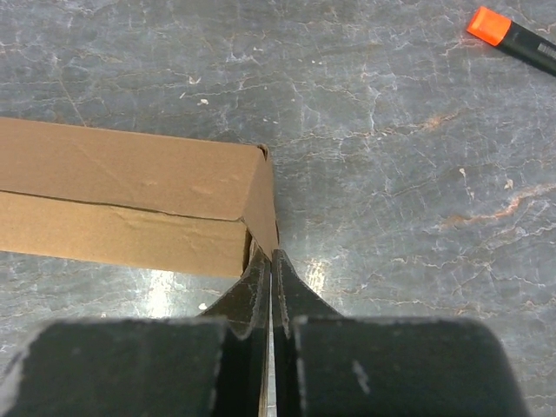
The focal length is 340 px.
From where this photo was taken, how far away is point column 481, row 224?
a. 56 cm
b. 33 cm
c. 96 cm
-> b. 33 cm
What's the z-distance of point column 258, row 82 from the camera?
a. 12 cm
b. 34 cm
c. 20 cm
-> b. 34 cm
Let me know the depth of point column 478, row 109.
a. 34 cm
b. 109 cm
c. 61 cm
d. 19 cm
-> a. 34 cm
What's the spatial distance between point column 218, row 45 and point column 202, row 18?
a. 2 cm
b. 3 cm
-> b. 3 cm
Not the pixel distance, the real one: how far is point column 486, row 174 from point column 481, row 224?
a. 5 cm
b. 2 cm
c. 11 cm
-> a. 5 cm
Is point column 362, row 175 more distant from the camera than 70 cm?
a. No
b. Yes
-> a. No
